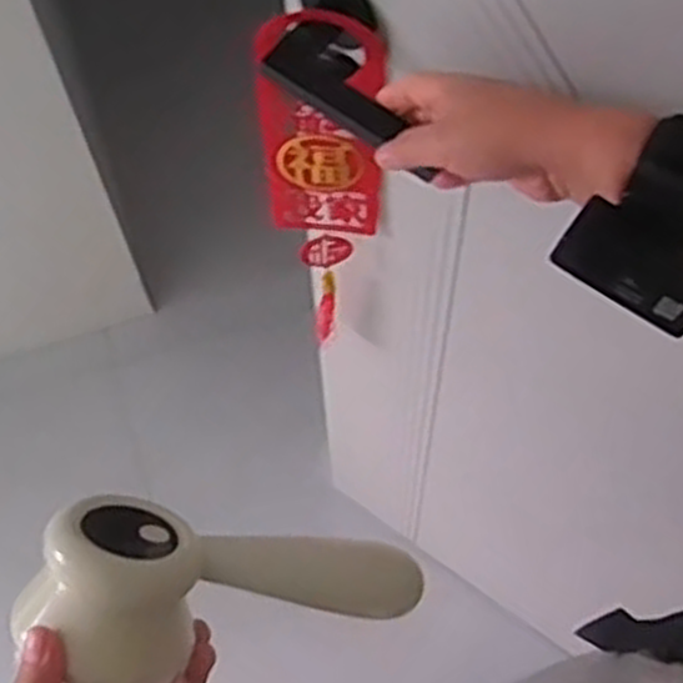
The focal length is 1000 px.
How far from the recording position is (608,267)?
0.447m

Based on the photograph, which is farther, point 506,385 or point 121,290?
point 121,290

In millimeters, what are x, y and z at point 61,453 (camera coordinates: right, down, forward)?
(-457, 184, 1608)

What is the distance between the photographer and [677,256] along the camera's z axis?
44.8 centimetres

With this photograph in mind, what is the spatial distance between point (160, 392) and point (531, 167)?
1230 mm

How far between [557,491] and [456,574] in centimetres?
19.2

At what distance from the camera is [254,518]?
1.670 meters

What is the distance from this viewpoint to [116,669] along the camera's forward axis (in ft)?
1.310

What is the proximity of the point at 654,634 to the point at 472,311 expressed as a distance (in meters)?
0.892

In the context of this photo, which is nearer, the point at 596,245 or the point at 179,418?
the point at 596,245

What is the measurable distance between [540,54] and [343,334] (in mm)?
497

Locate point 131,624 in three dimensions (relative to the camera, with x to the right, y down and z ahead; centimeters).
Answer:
(-8.5, 11.5, 40.0)

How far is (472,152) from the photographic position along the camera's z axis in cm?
49.4

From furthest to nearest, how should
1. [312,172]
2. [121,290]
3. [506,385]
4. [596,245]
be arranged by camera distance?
[121,290]
[506,385]
[312,172]
[596,245]

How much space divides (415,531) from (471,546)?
8.6 cm

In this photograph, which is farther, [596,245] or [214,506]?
[214,506]

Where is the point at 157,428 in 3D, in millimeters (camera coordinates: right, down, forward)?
(-304, 145, 1635)

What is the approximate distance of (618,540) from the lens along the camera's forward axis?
139.7 cm

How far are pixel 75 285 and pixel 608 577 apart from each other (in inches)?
34.99

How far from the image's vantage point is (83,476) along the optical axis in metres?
1.626

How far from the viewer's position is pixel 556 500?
1401 millimetres

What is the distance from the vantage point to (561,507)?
1400mm

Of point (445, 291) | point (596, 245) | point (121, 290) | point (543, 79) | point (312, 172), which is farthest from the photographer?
point (121, 290)
